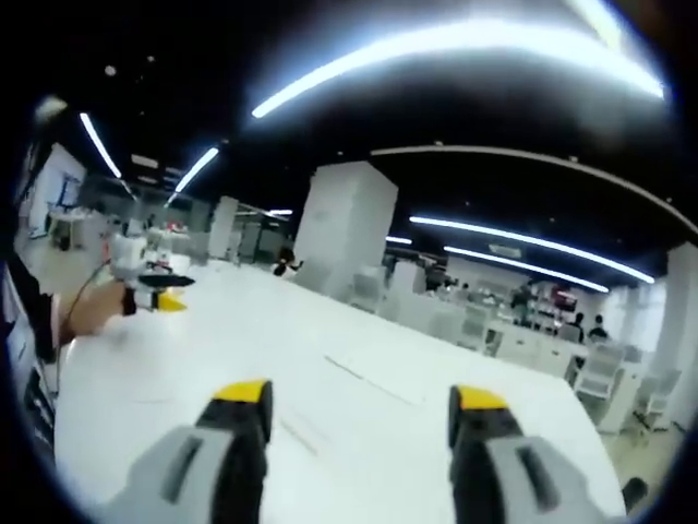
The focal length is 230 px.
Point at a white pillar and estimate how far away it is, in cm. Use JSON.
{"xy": [350, 204], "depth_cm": 311.8}
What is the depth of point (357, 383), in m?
0.418
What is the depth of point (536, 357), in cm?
154.7
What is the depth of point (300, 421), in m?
0.265
